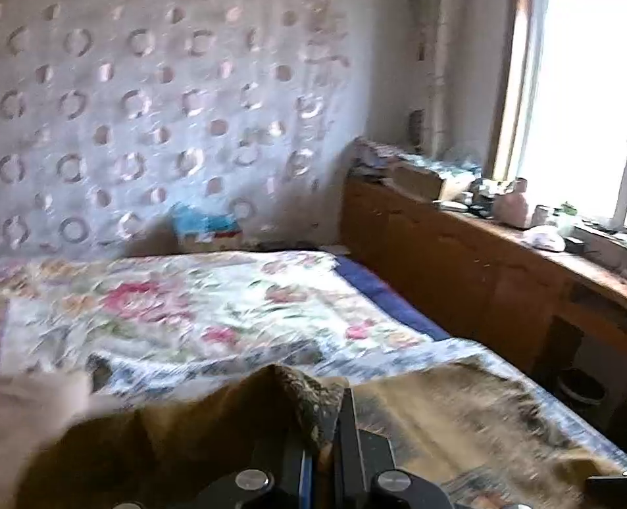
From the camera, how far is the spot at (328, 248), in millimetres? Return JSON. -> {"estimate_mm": 2425}
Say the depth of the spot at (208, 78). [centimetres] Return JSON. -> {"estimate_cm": 185.4}
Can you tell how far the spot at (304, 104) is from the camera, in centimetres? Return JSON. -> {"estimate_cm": 212.9}
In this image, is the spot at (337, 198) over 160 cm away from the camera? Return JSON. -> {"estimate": true}
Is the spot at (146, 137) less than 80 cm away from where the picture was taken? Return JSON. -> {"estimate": false}
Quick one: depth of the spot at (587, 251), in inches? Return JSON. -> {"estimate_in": 58.3}
